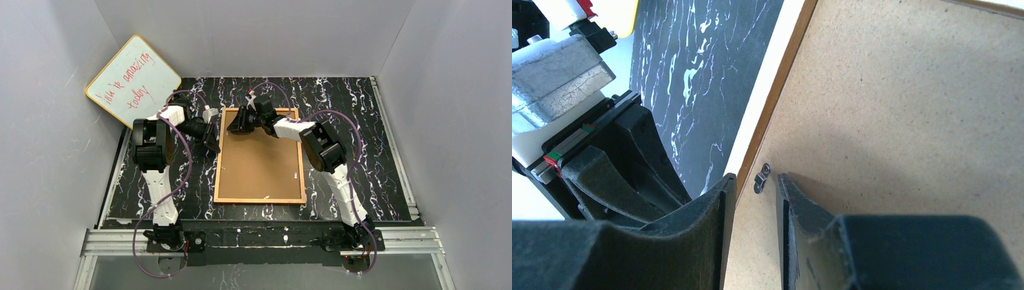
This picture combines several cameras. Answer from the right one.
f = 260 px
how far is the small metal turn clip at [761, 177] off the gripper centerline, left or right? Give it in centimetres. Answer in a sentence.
The left/right displacement of the small metal turn clip at [761, 177] relative to the tool tip is 0.4 cm to the right.
